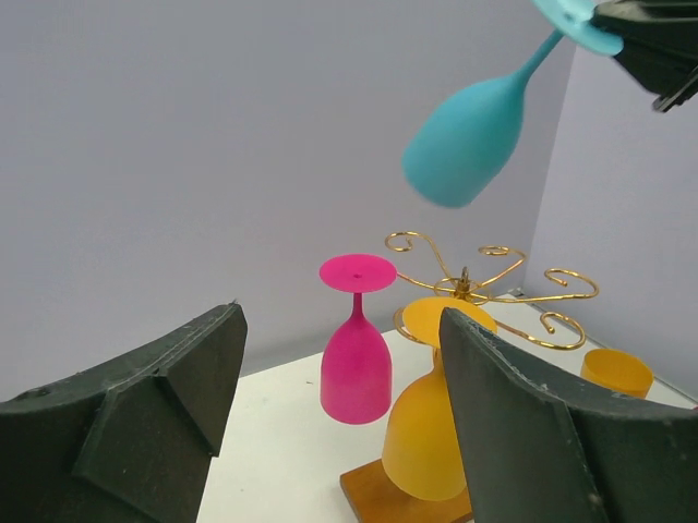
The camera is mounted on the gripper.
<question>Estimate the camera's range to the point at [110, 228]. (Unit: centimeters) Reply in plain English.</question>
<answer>It's 60.8 centimeters away.</answer>
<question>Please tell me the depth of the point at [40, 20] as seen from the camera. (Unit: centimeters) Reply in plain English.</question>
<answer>Depth: 47.7 centimeters.</answer>
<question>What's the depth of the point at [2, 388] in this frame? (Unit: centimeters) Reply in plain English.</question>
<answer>63.5 centimeters or so.</answer>
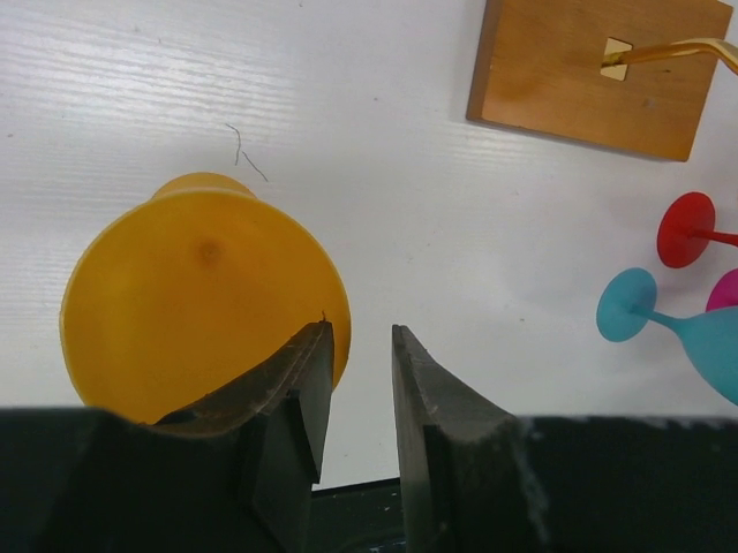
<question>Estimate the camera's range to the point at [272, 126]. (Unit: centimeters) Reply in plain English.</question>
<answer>It's 28.0 centimeters away.</answer>
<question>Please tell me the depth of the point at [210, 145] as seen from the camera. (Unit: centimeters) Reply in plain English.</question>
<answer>Depth: 27.1 centimeters.</answer>
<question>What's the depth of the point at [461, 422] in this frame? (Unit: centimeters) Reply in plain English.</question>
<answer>7.1 centimeters or so.</answer>
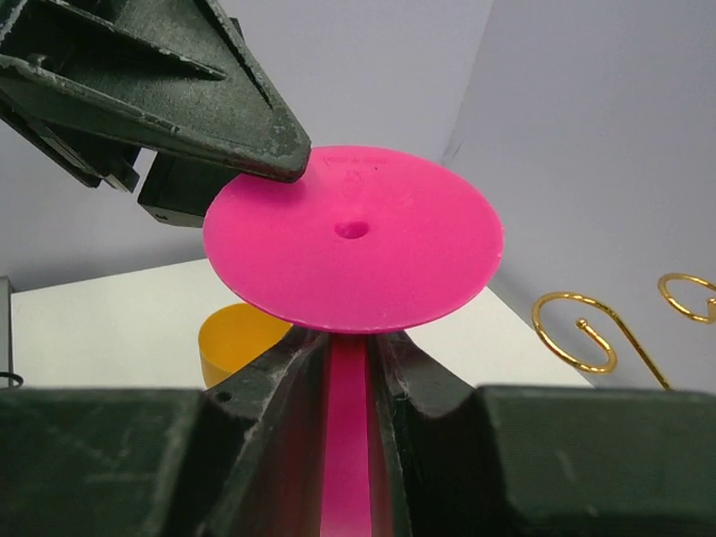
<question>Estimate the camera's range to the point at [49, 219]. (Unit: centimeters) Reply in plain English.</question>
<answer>It's 57.4 centimeters away.</answer>
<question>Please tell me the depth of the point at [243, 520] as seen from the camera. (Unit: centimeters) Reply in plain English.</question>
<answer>Depth: 4.9 centimeters.</answer>
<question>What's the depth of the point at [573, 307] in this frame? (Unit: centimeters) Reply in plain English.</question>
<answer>70.0 centimeters or so.</answer>
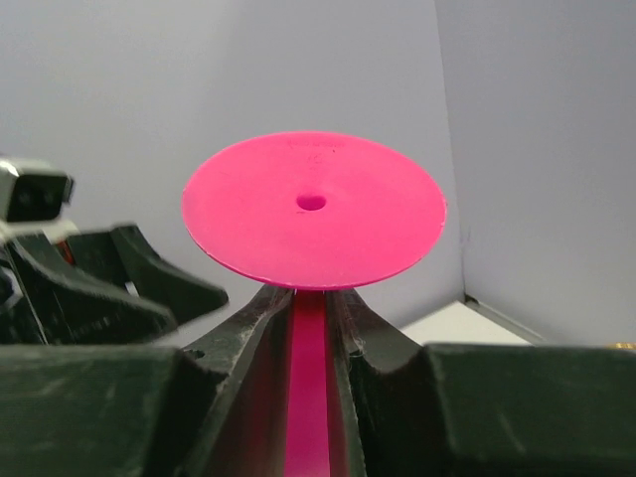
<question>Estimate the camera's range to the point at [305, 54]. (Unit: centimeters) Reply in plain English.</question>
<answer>It's 64.9 centimeters away.</answer>
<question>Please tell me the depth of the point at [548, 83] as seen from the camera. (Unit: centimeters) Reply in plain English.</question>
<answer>Depth: 58.3 centimeters.</answer>
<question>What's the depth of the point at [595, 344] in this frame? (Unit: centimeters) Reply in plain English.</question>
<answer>67.6 centimeters or so.</answer>
